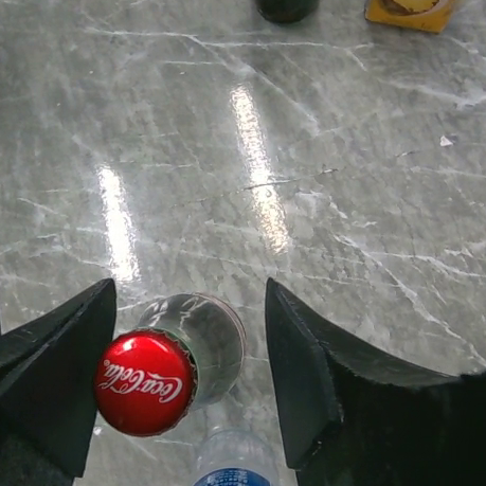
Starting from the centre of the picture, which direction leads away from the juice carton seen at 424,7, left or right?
left
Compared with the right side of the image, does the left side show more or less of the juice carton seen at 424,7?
less
